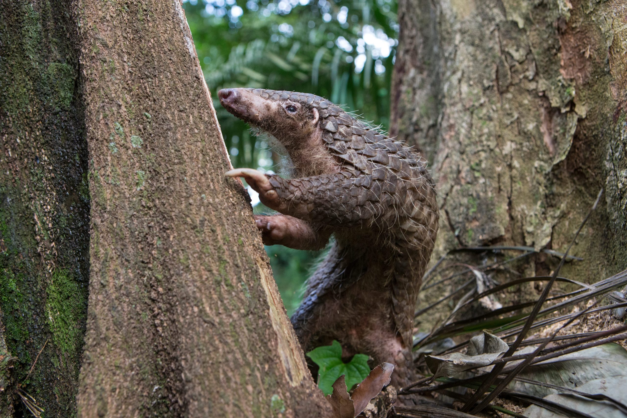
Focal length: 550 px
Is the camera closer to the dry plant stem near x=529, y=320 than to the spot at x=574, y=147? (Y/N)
Y
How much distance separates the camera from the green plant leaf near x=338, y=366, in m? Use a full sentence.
The z-distance from the camera to the green plant leaf near x=338, y=366 is 0.818 meters.
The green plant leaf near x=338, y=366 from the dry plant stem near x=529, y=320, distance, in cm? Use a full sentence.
As the crow flies, the green plant leaf near x=338, y=366 to the dry plant stem near x=529, y=320 is 29.5 centimeters.
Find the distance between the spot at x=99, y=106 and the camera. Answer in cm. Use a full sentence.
In camera coordinates, the spot at x=99, y=106 has a depth of 61.0 centimeters.
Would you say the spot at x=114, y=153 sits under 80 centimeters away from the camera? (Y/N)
Y
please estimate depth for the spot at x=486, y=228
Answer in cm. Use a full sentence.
From where the picture was taken, the spot at x=486, y=228 is about 106.1 centimeters away.
